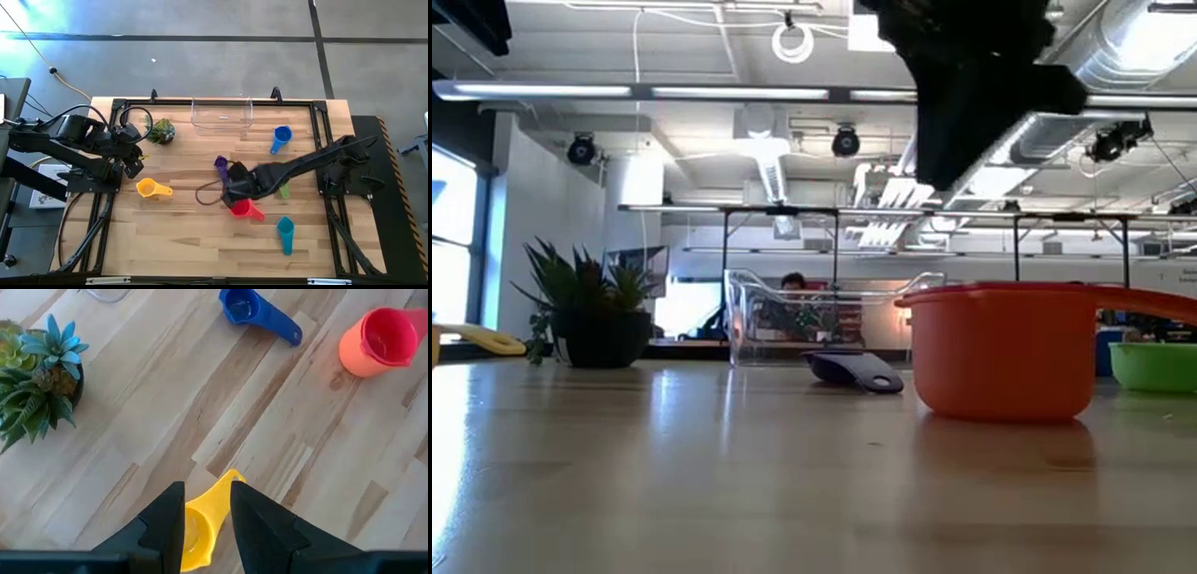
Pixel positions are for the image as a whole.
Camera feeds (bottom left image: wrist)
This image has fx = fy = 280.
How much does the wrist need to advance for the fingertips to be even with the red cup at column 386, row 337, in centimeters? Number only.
32.9
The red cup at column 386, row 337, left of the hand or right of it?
right
